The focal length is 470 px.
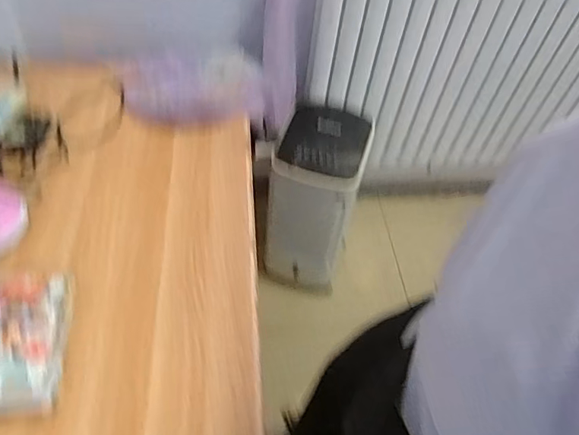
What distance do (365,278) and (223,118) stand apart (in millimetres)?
833

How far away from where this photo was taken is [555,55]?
138.4 centimetres

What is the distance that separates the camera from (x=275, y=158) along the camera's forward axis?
119.2 centimetres

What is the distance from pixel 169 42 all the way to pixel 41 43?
35.5 cm

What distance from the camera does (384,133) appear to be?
1.55m

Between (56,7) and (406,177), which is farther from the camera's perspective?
(406,177)

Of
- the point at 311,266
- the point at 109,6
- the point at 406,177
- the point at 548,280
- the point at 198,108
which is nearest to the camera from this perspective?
the point at 548,280

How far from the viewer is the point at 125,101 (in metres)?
1.06

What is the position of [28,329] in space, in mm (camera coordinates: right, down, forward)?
(-373, 160, 671)

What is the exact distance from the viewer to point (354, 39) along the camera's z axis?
1.25 m

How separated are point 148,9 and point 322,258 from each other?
2.994 ft

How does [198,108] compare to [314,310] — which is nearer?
[198,108]

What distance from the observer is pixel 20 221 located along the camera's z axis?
0.80m

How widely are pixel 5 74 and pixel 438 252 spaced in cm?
142.4

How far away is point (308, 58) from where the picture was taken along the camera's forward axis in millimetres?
1255

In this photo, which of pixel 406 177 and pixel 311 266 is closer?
pixel 311 266

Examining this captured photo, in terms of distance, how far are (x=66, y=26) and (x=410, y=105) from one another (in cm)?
103.5

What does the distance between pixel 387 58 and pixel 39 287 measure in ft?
3.47

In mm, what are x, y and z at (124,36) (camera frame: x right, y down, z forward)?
(-486, -533, 1355)

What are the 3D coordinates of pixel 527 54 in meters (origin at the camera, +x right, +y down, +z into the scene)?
(0.712, -0.487, 1.379)

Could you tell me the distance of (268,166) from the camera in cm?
161.5

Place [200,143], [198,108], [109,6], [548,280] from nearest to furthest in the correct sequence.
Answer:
[548,280], [200,143], [198,108], [109,6]

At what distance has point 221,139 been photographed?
1.01 m
